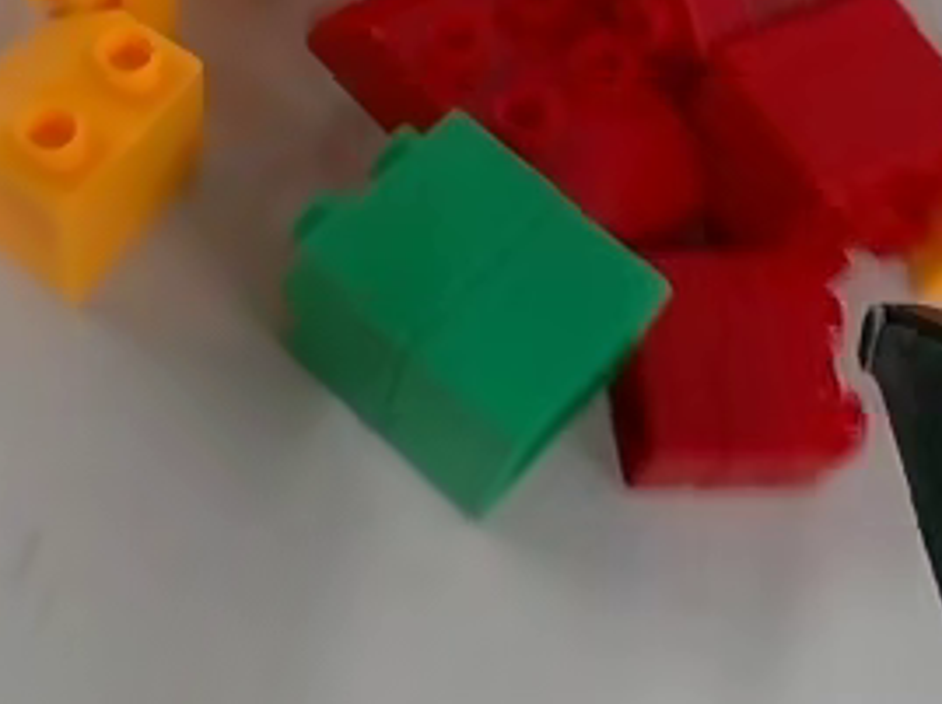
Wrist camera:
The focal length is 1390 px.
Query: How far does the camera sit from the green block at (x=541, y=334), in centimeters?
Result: 17.2 centimeters.
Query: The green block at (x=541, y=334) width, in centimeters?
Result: 1.9 centimeters.
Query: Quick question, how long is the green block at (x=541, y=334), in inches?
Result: 1.6 inches.
